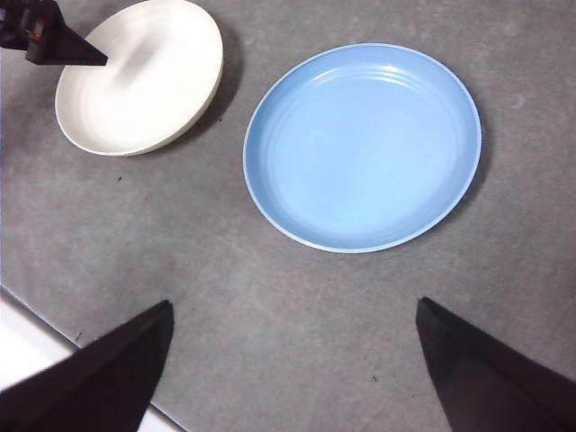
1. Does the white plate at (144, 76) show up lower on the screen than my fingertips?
No.
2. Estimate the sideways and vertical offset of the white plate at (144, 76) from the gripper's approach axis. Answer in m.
Move 0.17 m to the left and 0.05 m up.
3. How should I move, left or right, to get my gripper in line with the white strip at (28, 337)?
For the white strip at (28, 337), it's left.
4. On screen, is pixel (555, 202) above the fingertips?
Yes.
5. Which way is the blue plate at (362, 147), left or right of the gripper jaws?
Looks like right.
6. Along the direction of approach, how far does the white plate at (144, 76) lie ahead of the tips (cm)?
Something like 38 cm.
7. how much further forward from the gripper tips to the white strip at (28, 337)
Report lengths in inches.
8 in forward.
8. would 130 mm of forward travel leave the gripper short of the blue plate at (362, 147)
Yes
